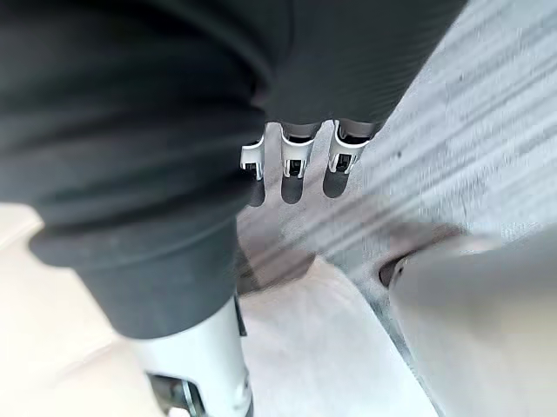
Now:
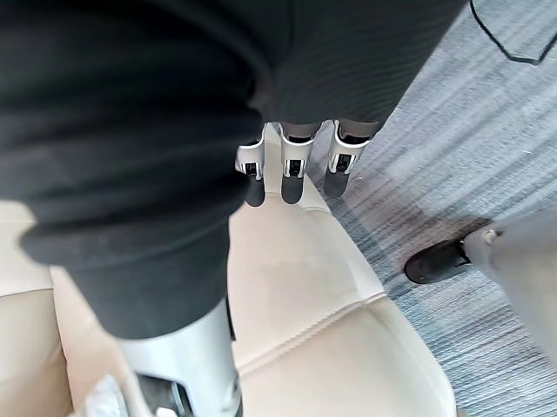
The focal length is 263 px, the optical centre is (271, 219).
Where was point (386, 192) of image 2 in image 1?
[241, 228]
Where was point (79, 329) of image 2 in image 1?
out of view
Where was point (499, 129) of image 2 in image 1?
hidden
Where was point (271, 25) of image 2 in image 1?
on the gripper
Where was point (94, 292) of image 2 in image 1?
on the gripper
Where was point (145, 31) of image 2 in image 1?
on the gripper
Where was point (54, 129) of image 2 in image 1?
on the gripper
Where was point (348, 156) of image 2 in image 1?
on the gripper
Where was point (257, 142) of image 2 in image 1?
on the gripper
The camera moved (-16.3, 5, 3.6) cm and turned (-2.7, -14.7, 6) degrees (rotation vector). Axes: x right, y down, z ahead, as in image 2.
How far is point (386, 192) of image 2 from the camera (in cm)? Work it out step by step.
Same point in image 1: (241, 228)
Lens distortion: small
Without the rotation = (241, 228) rotated by (2.7, 14.7, -6) degrees = (309, 215)
Parallax in x = 309 - 386 = -77 px
Pixels from centre = 309 - 271 = 38 px
Depth = (focal length * move right - pixels from centre * move ahead) / parallax = (263 * (-16.3) - 38 * 3.6) / (-77) = (-4286.9 - 136.8) / (-77) = -4423.7 / (-77) = 57.5 cm
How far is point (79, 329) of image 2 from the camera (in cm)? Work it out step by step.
Same point in image 1: out of view, so can't triangulate
Depth ~ 54.2 cm
